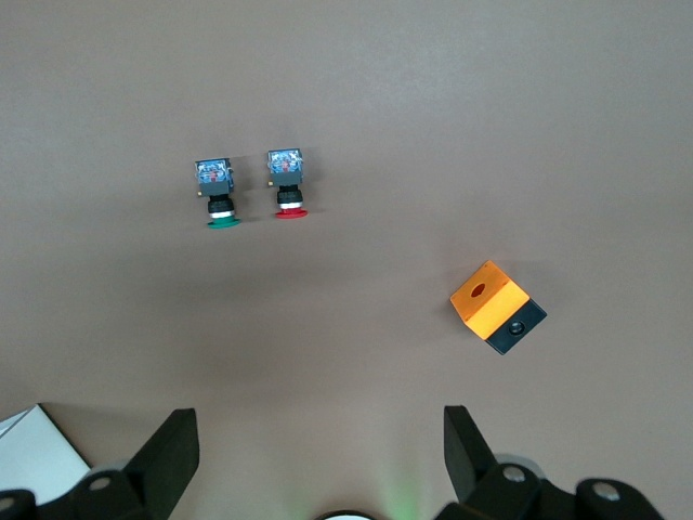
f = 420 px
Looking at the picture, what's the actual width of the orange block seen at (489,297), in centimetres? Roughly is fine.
7 cm.

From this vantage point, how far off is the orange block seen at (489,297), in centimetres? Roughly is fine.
47 cm.

